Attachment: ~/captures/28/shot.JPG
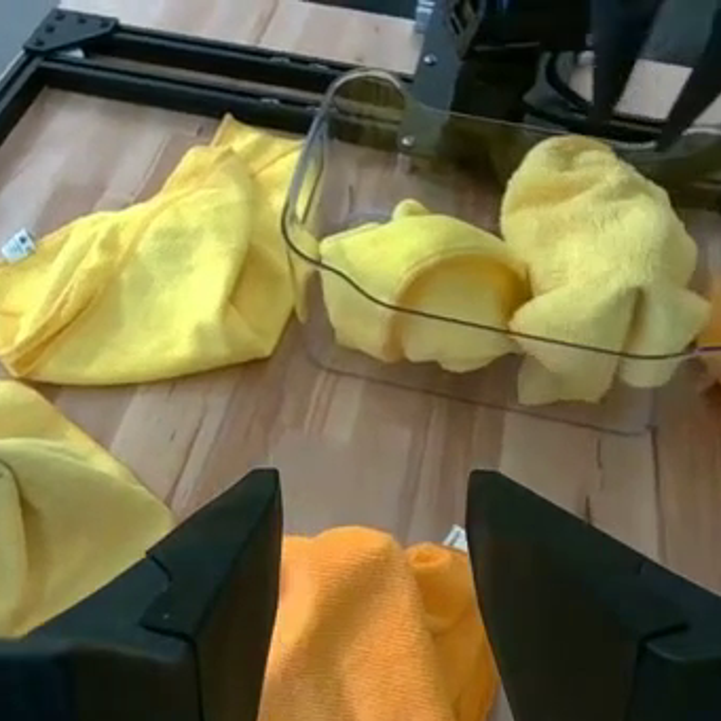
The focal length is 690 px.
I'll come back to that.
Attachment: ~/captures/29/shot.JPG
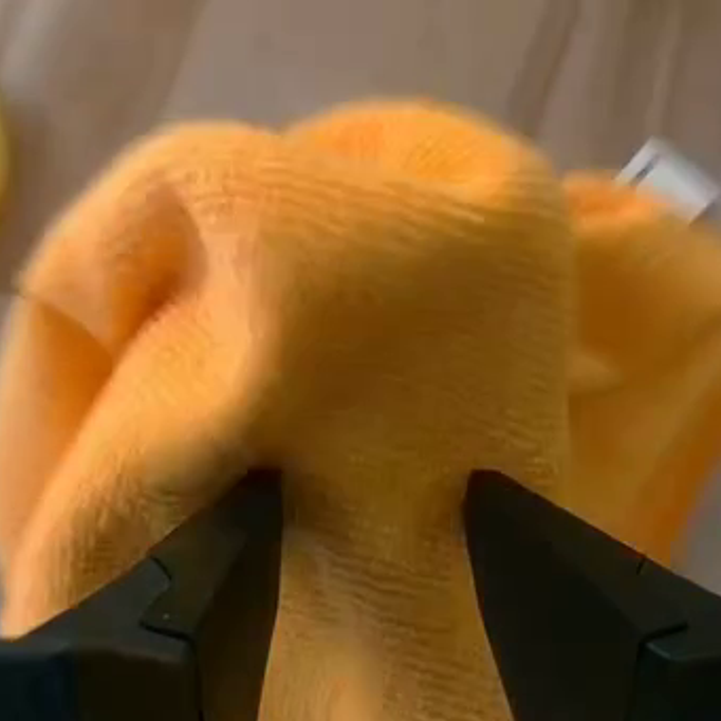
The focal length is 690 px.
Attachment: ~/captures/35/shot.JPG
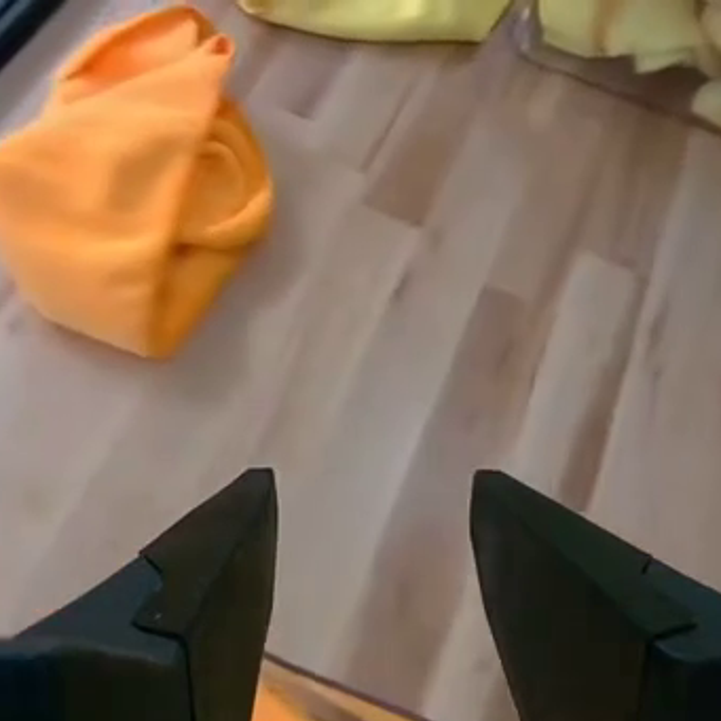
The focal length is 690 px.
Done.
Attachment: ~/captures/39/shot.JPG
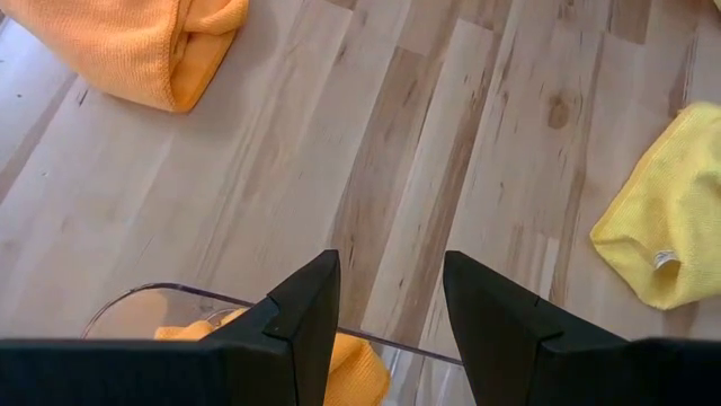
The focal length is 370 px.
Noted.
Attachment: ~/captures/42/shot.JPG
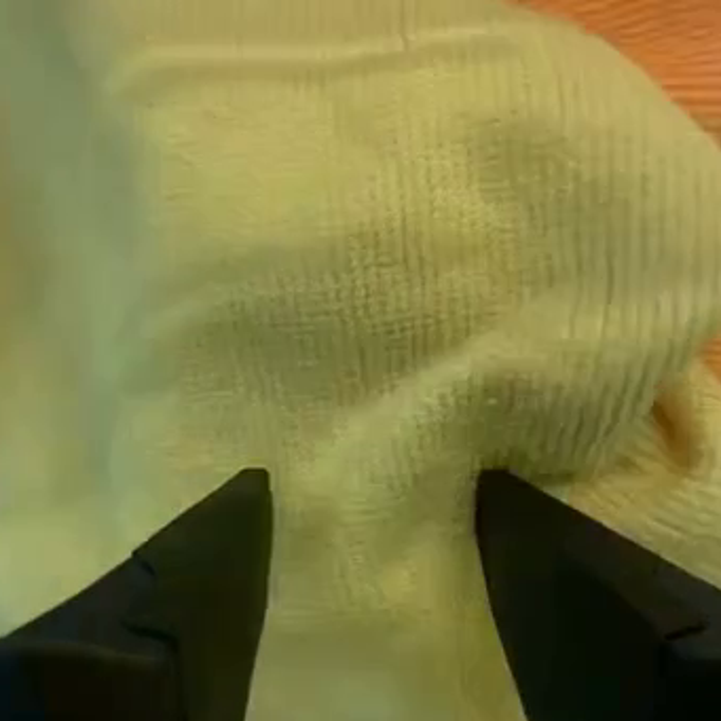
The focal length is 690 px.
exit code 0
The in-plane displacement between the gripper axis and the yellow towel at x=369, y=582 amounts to 0.1cm left and 1.9cm down.
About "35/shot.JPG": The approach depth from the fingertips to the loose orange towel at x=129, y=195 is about 25.1cm.
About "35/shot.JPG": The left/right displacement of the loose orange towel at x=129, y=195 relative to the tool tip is 10.5cm left.
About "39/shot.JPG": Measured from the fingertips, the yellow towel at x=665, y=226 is 28.1cm away.
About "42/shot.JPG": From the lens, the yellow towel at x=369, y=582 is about 12.2cm away.
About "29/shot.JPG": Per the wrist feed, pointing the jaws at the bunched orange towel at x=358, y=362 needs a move up.
